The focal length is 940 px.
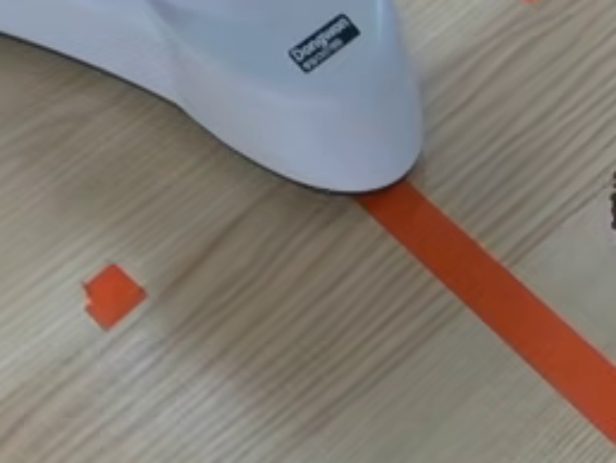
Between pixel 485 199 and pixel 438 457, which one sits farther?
pixel 485 199

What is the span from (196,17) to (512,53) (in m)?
0.137

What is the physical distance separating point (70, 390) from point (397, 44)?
16.4cm

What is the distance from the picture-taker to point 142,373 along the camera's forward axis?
321 millimetres

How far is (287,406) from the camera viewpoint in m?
0.317

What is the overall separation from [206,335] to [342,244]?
0.193ft

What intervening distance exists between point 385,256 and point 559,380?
0.070 m

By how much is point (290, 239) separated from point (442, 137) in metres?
0.071

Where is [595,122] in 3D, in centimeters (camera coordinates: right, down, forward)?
(10.6, -4.1, 36.4)

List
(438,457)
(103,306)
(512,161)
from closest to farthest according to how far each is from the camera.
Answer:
1. (438,457)
2. (103,306)
3. (512,161)

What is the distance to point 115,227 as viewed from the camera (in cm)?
34.6

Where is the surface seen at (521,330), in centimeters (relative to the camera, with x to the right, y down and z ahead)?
(7.0, 3.3, 32.9)

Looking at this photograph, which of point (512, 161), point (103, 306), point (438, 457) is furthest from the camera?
point (512, 161)

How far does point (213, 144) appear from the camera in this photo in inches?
14.24

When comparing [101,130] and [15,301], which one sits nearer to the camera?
[15,301]

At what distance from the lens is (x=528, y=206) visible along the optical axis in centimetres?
34.9

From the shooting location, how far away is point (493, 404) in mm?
318

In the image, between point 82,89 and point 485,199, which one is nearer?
point 485,199

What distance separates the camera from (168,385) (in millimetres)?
320

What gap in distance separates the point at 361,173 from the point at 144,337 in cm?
9.5

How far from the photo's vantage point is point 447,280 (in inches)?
13.28

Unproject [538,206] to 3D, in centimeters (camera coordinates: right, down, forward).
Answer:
(8.1, -0.9, 34.9)

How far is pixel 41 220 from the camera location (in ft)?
1.140
